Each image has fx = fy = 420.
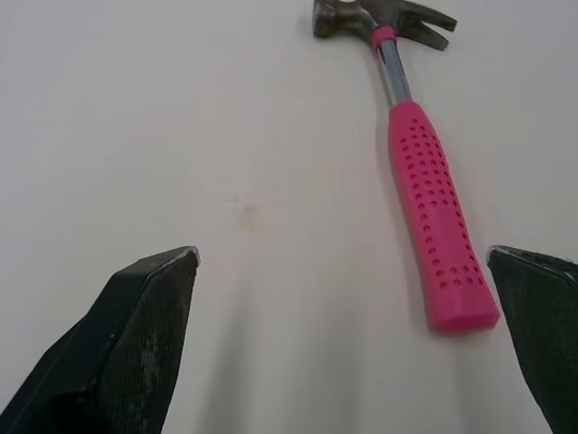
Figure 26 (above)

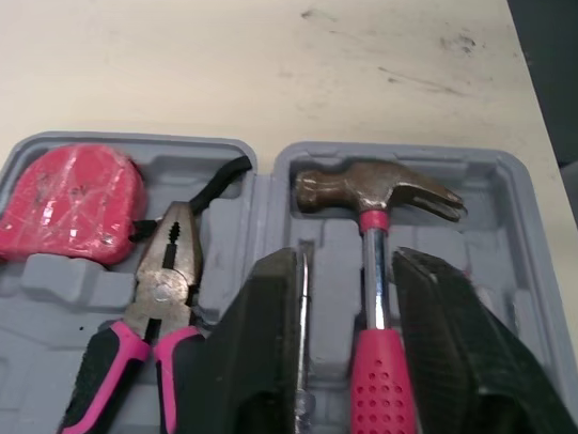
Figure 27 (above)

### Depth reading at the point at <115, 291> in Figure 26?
~0.073 m

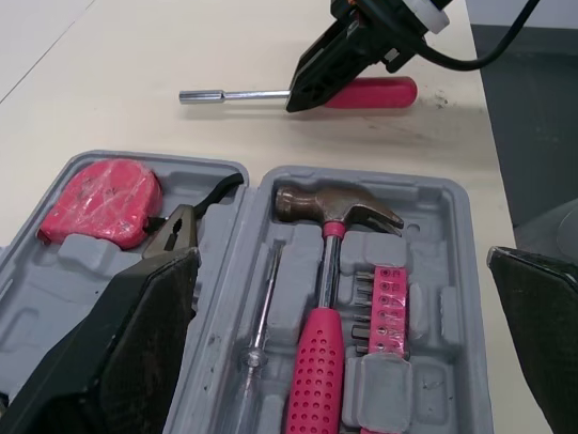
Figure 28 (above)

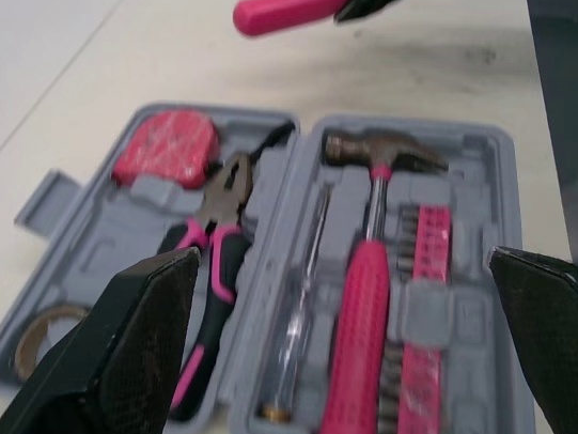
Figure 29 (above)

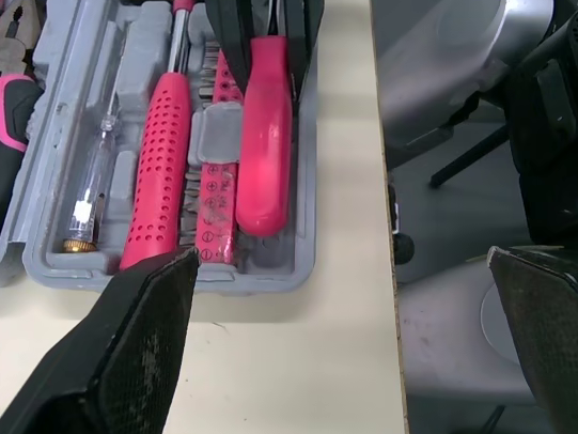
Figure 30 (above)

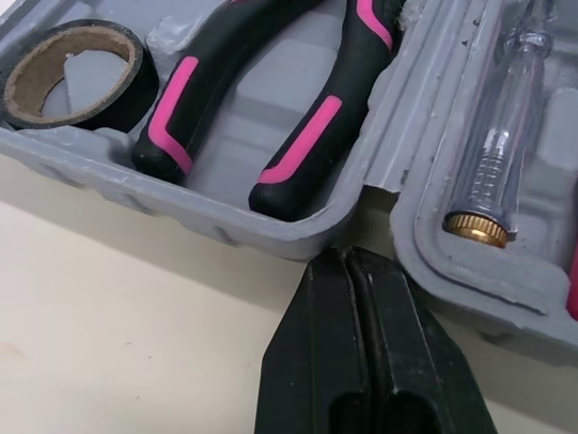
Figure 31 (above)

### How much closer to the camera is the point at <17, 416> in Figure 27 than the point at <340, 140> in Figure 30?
0.053 m

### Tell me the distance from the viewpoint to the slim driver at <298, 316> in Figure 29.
~0.202 m

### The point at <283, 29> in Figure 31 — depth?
~0.130 m

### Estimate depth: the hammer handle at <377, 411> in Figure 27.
~0.146 m

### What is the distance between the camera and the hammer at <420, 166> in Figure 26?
~0.169 m

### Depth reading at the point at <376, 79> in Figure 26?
~0.214 m

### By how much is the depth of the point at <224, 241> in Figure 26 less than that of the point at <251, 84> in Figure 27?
0.090 m

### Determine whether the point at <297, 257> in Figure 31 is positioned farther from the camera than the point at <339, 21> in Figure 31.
No

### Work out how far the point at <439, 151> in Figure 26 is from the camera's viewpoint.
~0.175 m

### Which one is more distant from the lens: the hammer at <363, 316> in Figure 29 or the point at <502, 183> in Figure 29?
The point at <502, 183> in Figure 29

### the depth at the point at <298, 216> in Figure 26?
~0.173 m

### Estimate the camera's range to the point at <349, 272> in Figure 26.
~0.161 m

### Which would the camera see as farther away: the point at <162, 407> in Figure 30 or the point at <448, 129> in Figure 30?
The point at <448, 129> in Figure 30

